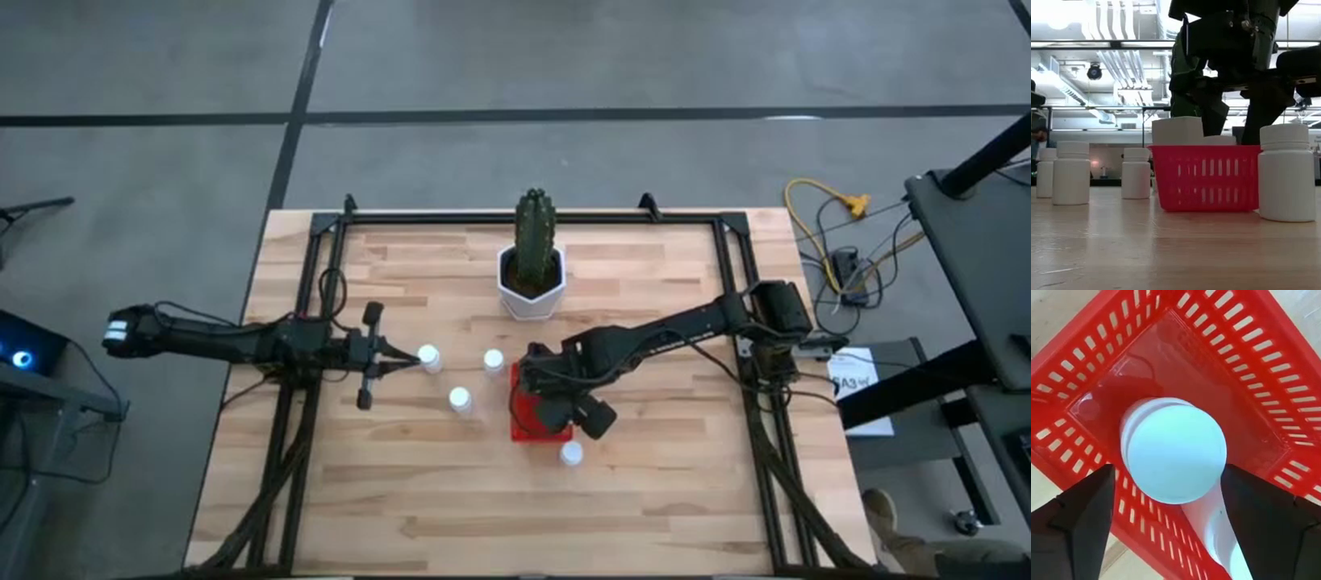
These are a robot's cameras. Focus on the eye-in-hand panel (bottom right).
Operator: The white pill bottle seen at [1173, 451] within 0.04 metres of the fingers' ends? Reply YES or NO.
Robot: YES
